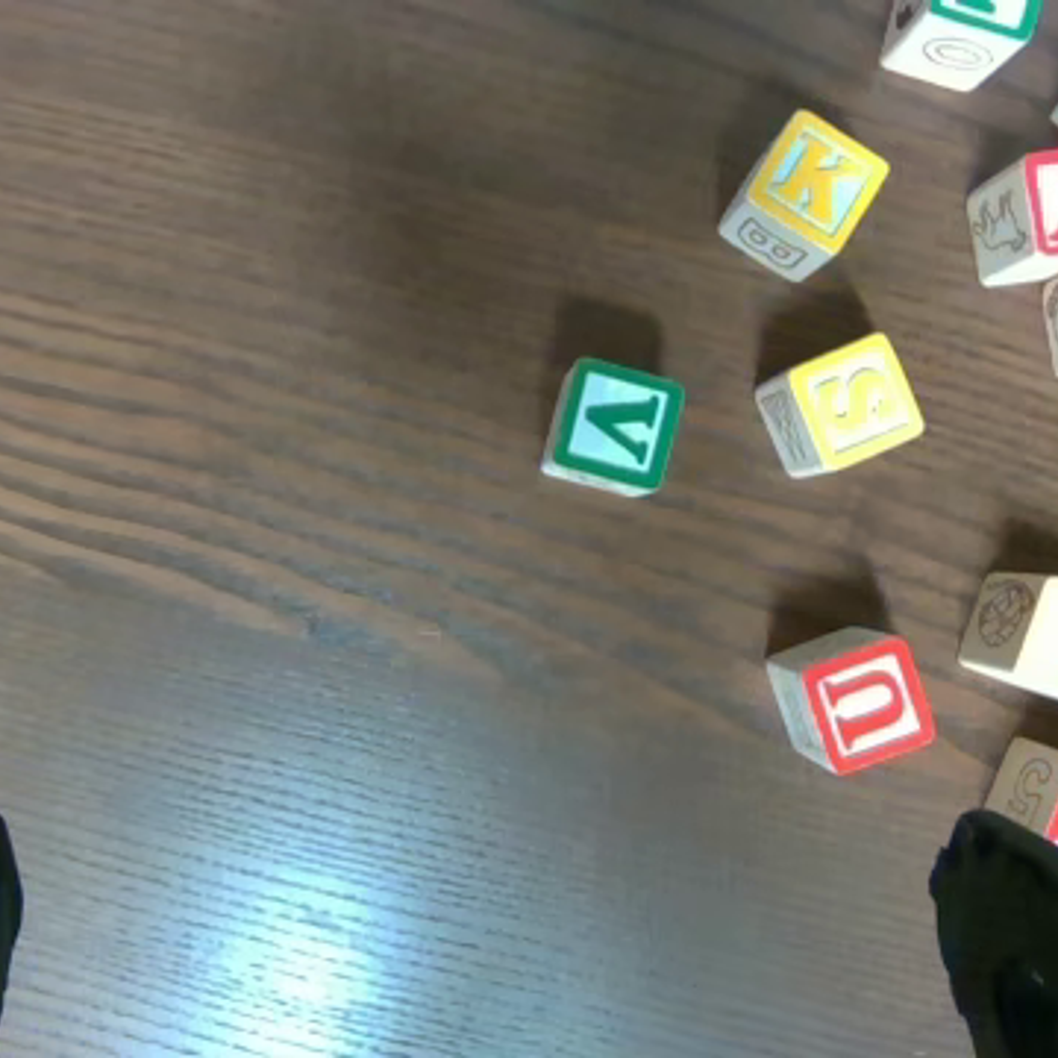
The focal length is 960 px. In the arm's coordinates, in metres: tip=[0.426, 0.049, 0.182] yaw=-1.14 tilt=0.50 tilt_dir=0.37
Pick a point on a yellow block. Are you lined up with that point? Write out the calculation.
Yellow block: pixel (818, 180)
Spot straight below the gripper: (441, 674)
Gap right in the picture ≈ 0.101 m
Gap up in the picture ≈ 0.138 m
Picture right, in the arm's axes = (cos(yaw), sin(yaw)) = (cos(-1.14), sin(-1.14)) = (0.418, -0.909)
Picture up, in the arm's axes = (-sin(yaw), cos(yaw)) = (0.909, 0.418)
Move = gap right × picture right + gap up × picture up = 0.101 × (0.418, -0.909) + 0.138 × (0.909, 0.418) = (0.168, -0.034) m
Goal = tip + move = (0.426, 0.049) + (0.168, -0.034) = (0.594, 0.015) m
Length of the move = √(0.168² + (-0.034)²) = 0.171 m
Lined up (within 0.02 m)? 0.171 ≥ 0.02, so no
